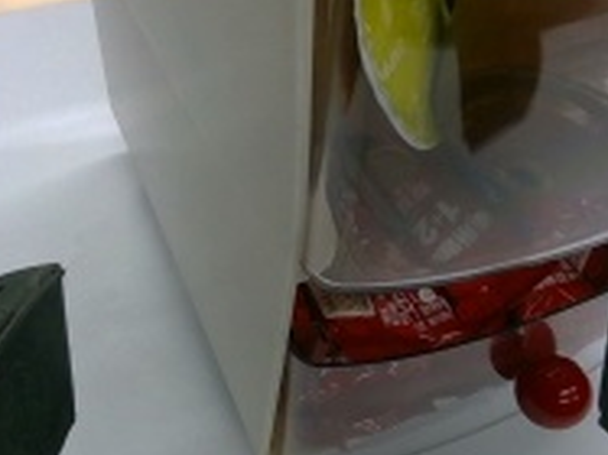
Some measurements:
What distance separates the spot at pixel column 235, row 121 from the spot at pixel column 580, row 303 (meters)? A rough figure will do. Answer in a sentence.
The estimated distance from the spot at pixel column 580, row 303 to the spot at pixel column 235, row 121 is 0.09 meters.
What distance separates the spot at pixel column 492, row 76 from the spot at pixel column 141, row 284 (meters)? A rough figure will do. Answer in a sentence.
The estimated distance from the spot at pixel column 141, row 284 to the spot at pixel column 492, row 76 is 0.17 meters.
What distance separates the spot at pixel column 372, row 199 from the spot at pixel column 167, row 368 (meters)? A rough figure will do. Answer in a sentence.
The estimated distance from the spot at pixel column 167, row 368 to the spot at pixel column 372, row 199 is 0.14 meters.
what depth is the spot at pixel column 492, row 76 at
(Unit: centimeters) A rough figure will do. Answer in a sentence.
Measured from the camera, the spot at pixel column 492, row 76 is 10 centimeters away.
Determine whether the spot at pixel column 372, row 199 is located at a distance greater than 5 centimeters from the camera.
Yep
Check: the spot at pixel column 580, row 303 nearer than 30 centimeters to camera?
Yep
